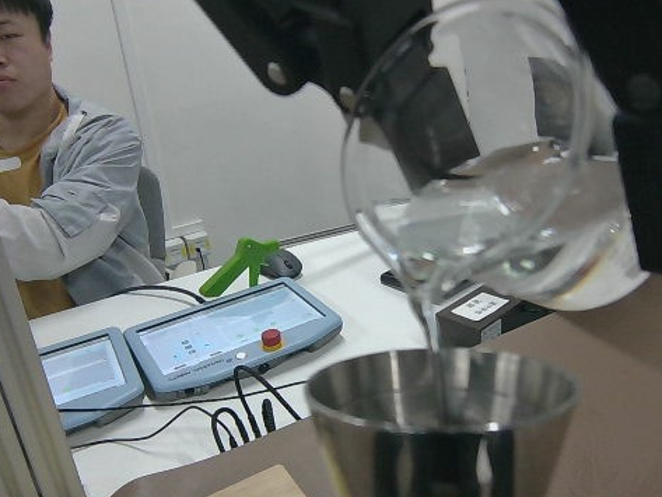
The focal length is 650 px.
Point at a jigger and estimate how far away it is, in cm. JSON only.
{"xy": [441, 457], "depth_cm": 9.5}
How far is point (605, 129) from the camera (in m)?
0.11
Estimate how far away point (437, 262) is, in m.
0.12
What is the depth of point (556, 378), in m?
0.12
